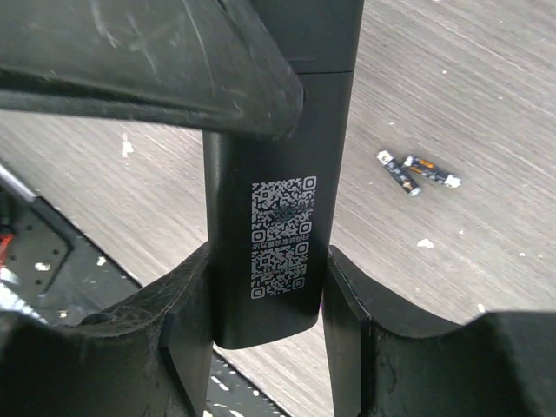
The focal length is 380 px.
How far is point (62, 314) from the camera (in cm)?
38.7
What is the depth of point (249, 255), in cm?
11.1
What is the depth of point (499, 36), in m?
0.272
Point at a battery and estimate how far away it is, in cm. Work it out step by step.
Position in the image: (399, 174)
Edge pixels: (379, 152), (418, 194)
Span in the image = sqrt((418 - 379)^2 + (194 - 152)^2) = 57 px
True span: about 4.4 cm
Depth = focal length * true span / span in the image = 380 * 4.4 / 57 = 29.3 cm
